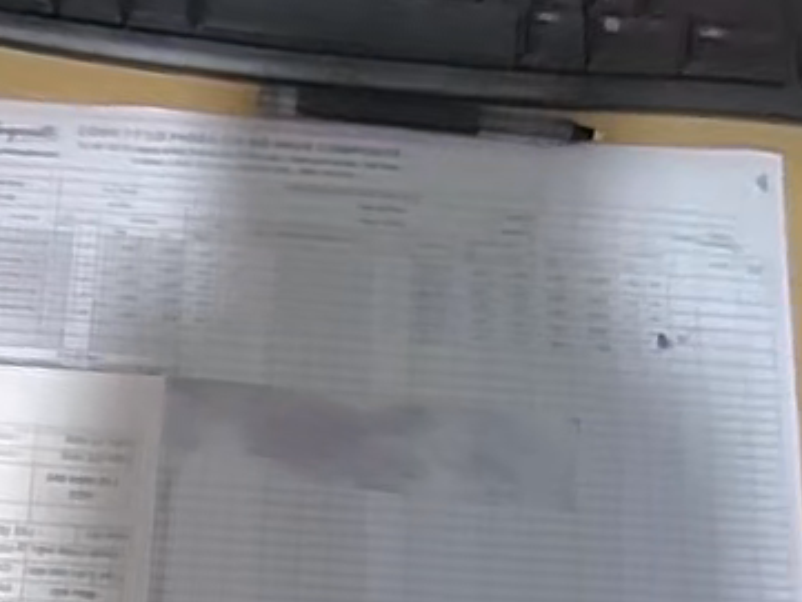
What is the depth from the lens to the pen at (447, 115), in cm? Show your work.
Edges: (260, 97), (596, 131)
True size across the view ~ 12.0 cm
Apparent size = sqrt((596 - 260)**2 + (131 - 97)**2) = 338 px
Focal length ~ 1280 px
Distance from the camera = focal length * true size / apparent size = 1280 * 12.0 / 338 = 45.4 cm
